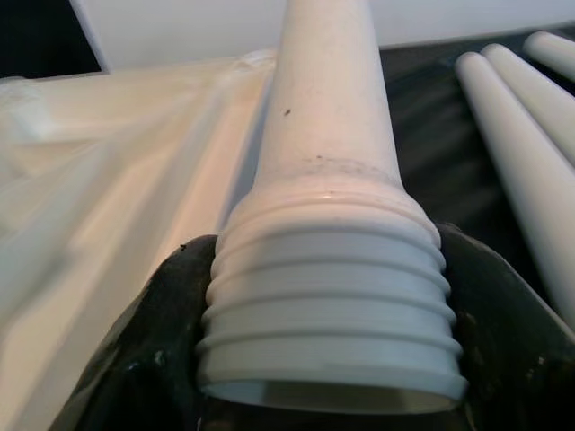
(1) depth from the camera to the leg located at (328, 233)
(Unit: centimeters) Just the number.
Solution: 6.0
